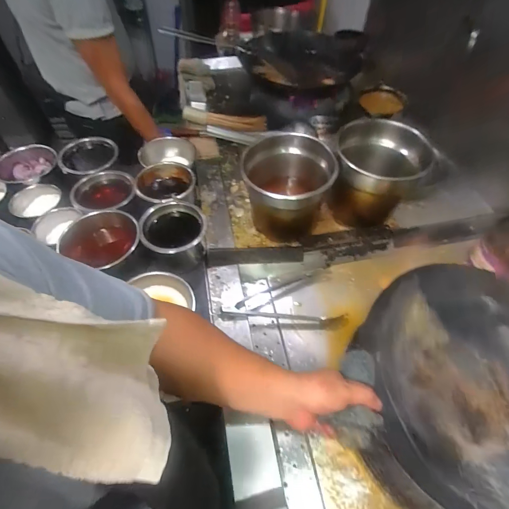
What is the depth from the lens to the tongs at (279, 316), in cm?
72.3
